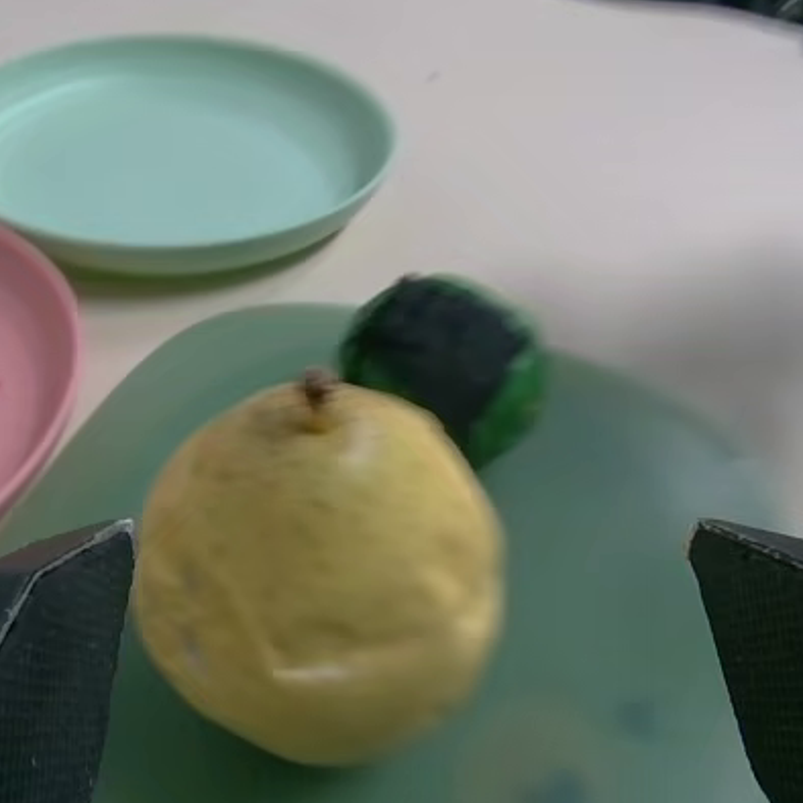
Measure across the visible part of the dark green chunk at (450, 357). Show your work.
Real size ≈ 5.2 cm
Edge pixels: (369, 303), (535, 414)
Size in pixels = √((535 − 369)² + (414 − 303)²) = 200 px
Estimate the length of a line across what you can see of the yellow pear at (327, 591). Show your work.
Real size ≈ 6.3 cm
Edge pixels: (222, 416), (413, 734)
Size in pixels = √((413 − 222)² + (734 − 416)²) = 371 px
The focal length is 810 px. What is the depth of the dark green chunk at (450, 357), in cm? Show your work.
Distance from the camera = focal length × real size ÷ size in pixels = 810 × 5.2 ÷ 200 = 21.1 cm
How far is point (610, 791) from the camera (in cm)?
17.5
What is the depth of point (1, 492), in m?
0.199
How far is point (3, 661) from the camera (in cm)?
6.5
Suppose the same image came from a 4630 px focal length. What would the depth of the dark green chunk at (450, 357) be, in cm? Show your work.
Distance from the camera = focal length × real size ÷ size in pixels = 4630 × 5.2 ÷ 200 = 120.4 cm
